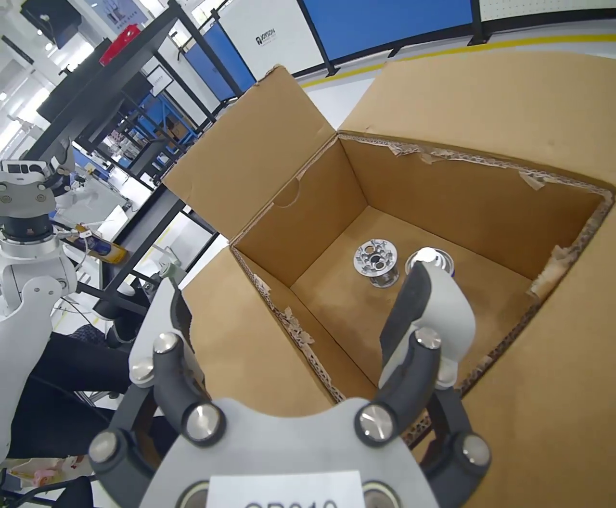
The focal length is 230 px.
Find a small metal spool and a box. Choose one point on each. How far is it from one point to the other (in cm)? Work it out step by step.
Small metal spool: pixel (375, 260), depth ≈ 31.8 cm
Box: pixel (499, 175), depth ≈ 19.5 cm
Gap in the image plane ≈ 10.8 cm
Depth gap = 31.8 - 19.5 = 12.3 cm
Total distance = √(gap in the image plane² + depth gap²) = √(10.8² + 12.3²) = 16.4 cm
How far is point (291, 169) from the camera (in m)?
0.340
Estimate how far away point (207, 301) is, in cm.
29.5
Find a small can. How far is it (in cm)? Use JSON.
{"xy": [439, 258], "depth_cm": 28.3}
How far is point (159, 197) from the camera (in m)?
0.841
